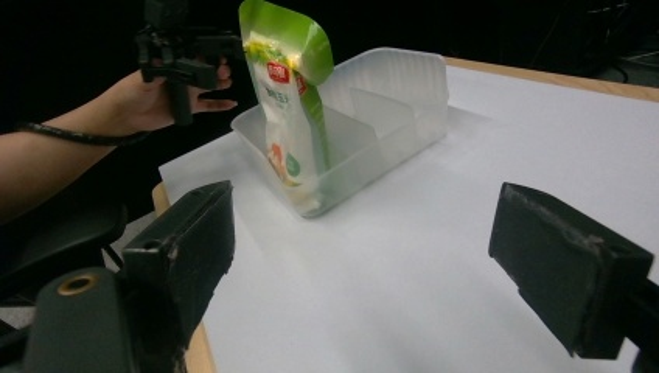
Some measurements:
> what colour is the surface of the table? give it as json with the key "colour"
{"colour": "white"}
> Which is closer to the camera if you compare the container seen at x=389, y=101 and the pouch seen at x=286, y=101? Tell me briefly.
The pouch, I think.
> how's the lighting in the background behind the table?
very dark
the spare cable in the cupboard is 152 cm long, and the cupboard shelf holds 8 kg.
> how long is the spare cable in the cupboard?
the spare cable is 152 cm long.
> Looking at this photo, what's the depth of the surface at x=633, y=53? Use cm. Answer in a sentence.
Its depth is about 158 cm.
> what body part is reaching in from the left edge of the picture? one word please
arm
